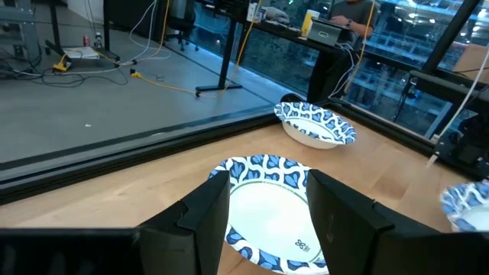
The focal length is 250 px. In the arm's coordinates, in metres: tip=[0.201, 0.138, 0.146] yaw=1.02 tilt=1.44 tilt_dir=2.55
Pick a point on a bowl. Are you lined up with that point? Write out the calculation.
Bowl: pixel (267, 206)
Where the gripper would land, going straight down: below the image
Offset right in the image ≈ 0.059 m
Offset up in the image ≈ 0.158 m
Image right, in the arm's axes = (cos(yaw), sin(yaw)) = (cos(1.02), sin(1.02)) = (0.523, 0.852)
Image up, in the arm's axes = (-sin(yaw), cos(yaw)) = (-0.852, 0.523)
Move = offset right × image right + offset up × image up = 0.059 × (0.523, 0.852) + 0.158 × (-0.852, 0.523) = (-0.104, 0.133) m
Target = tip + move = (0.201, 0.138) + (-0.104, 0.133) = (0.097, 0.271) m
Length of the move = √((-0.104)² + 0.133²) = 0.169 m
Lined up (within 0.02 m)? 0.169 ≥ 0.02, so no
